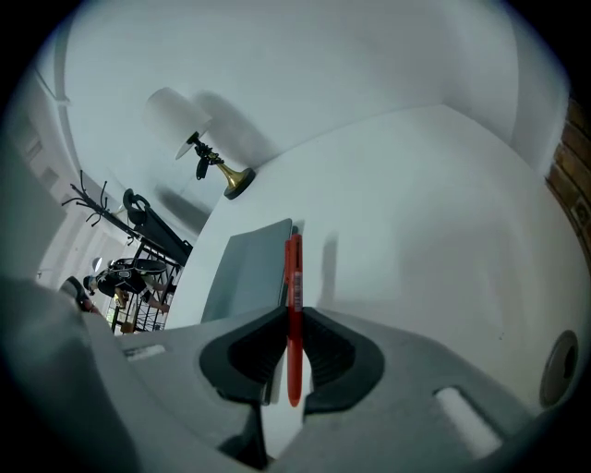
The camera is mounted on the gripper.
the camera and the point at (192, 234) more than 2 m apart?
Nope.
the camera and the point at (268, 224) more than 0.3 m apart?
Nope.
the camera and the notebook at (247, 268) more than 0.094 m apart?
Yep.
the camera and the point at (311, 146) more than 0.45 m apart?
Nope.
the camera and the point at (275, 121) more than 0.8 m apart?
Nope.
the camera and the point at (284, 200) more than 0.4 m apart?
Nope.
